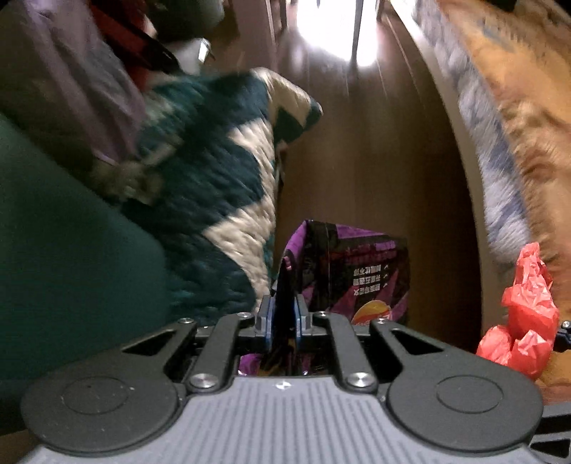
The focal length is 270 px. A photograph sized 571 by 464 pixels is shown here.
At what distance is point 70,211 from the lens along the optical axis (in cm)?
14.9

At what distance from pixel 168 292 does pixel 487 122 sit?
0.67 meters

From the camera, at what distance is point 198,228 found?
0.33 m

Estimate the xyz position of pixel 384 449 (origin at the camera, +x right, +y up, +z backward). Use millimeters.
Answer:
(20, -40, -36)

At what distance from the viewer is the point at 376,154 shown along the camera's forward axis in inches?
30.18

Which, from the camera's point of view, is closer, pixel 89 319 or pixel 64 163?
pixel 89 319

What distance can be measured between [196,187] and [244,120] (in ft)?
0.41

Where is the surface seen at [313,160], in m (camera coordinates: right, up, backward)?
(0.099, 0.233, -0.776)

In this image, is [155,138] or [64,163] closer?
[64,163]

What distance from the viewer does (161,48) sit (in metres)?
0.36

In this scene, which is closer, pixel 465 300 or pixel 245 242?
pixel 245 242

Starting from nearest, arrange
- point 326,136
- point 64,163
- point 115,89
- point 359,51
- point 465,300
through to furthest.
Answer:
point 64,163 < point 115,89 < point 465,300 < point 326,136 < point 359,51

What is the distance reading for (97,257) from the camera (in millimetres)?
178

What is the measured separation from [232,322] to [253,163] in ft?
0.95

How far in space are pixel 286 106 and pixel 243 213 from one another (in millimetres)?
284

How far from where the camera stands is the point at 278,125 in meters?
0.51

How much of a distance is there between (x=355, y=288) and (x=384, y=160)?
0.63 meters

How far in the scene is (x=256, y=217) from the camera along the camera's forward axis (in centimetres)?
35.2

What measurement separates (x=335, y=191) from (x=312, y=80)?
481 mm

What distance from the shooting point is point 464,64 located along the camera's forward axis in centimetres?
43.7

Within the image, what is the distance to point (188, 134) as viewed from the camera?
1.217 feet

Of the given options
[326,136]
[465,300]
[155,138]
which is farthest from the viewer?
[326,136]

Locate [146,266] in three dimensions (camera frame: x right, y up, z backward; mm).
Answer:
(-142, -29, -260)
